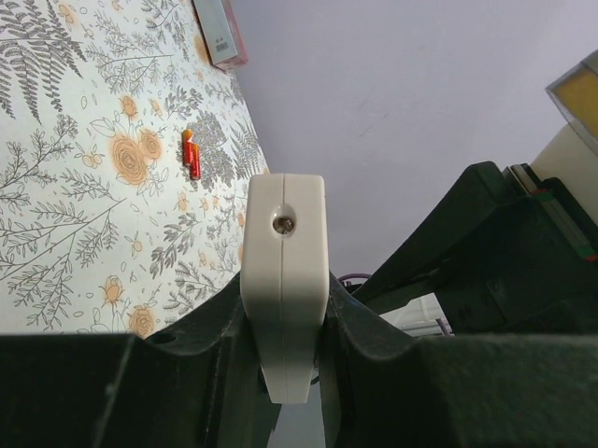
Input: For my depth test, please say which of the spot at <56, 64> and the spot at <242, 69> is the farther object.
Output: the spot at <242, 69>
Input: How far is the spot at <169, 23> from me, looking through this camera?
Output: 17.6 inches
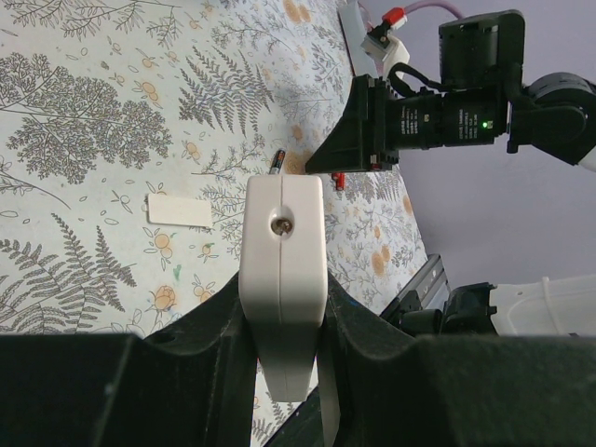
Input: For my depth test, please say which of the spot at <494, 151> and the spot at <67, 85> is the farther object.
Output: the spot at <494, 151>
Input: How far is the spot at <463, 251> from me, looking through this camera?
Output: 30.1 inches
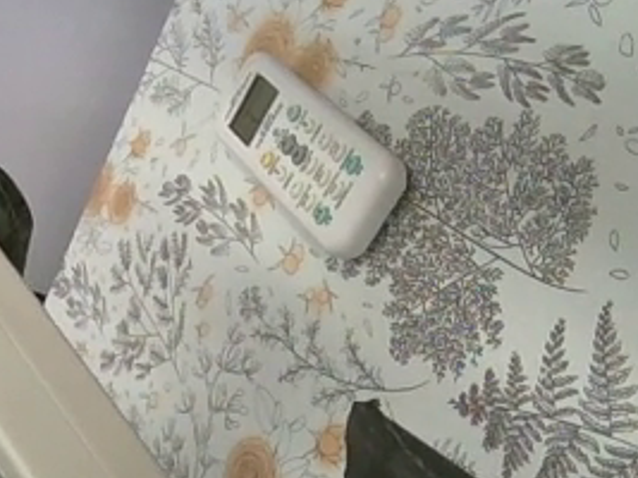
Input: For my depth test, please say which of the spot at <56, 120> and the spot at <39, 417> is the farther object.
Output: the spot at <56, 120>
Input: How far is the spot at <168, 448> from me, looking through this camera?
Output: 19.3 inches
